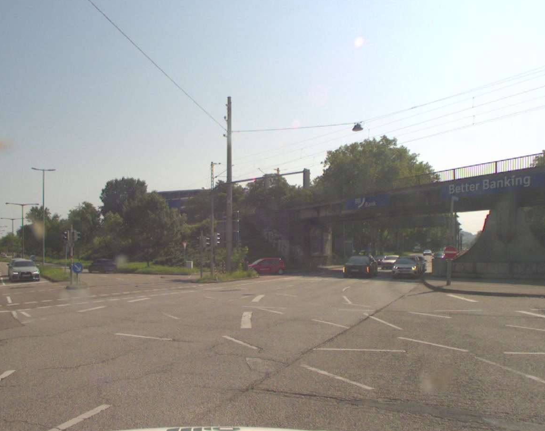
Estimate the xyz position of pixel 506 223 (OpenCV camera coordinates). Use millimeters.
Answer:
(14273, 665, 31737)

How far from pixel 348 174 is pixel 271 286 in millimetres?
50442

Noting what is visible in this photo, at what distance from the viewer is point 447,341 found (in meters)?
8.99

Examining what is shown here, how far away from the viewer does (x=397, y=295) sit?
19.9 m

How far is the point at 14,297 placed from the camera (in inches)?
735

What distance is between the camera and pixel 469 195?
3316cm

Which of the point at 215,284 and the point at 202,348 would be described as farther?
the point at 215,284

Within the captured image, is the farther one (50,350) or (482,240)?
(482,240)

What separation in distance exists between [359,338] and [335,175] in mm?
67874

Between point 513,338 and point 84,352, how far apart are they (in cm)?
808

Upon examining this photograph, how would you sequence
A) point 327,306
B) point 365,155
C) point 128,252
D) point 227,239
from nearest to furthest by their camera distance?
point 327,306, point 227,239, point 128,252, point 365,155

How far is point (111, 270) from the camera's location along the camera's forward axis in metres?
42.4

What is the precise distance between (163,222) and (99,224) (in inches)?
1242

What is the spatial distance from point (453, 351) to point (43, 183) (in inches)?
1735

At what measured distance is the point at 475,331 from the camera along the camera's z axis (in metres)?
10.4

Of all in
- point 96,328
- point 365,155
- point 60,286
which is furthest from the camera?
point 365,155

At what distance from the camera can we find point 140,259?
197 feet

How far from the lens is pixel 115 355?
7.15 m

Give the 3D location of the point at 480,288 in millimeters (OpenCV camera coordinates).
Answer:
(8601, 3164, 21125)

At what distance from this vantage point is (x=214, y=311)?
1371 cm

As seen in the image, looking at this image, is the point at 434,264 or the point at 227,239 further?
the point at 227,239

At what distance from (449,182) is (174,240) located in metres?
28.8

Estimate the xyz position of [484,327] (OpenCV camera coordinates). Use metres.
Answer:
(4.57, 2.50, 10.94)
